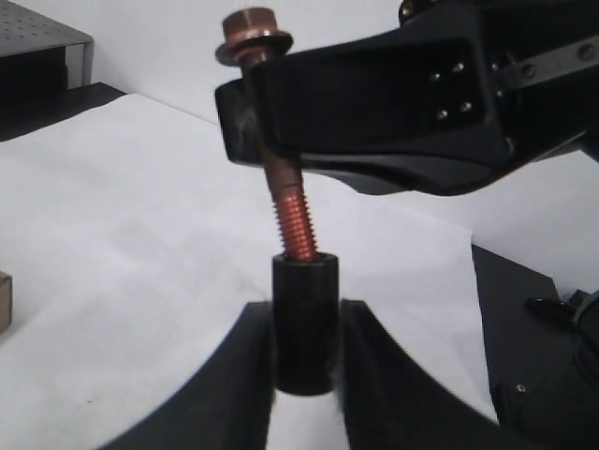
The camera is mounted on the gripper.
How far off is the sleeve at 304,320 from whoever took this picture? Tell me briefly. The depth is 105 millimetres.
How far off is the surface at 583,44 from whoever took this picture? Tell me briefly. The depth is 111 millimetres.
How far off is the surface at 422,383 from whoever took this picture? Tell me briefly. The depth is 78 millimetres.
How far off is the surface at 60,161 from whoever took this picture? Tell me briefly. The depth is 520 millimetres.
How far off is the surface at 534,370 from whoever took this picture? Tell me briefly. The depth is 490 millimetres.
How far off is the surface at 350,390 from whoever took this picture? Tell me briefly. The depth is 97 millimetres.
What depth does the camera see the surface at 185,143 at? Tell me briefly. 642 millimetres, roughly.
